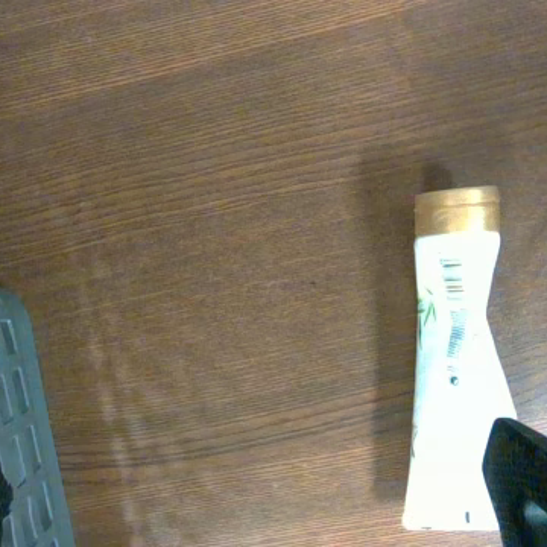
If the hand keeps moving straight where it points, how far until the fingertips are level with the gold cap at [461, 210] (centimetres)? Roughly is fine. 21
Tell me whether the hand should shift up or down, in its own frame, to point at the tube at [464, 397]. down
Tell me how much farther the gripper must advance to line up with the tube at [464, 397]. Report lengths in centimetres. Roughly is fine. 16
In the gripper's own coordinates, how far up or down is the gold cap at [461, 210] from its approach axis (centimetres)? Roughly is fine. 2 down
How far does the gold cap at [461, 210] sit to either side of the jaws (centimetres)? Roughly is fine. 13 to the right
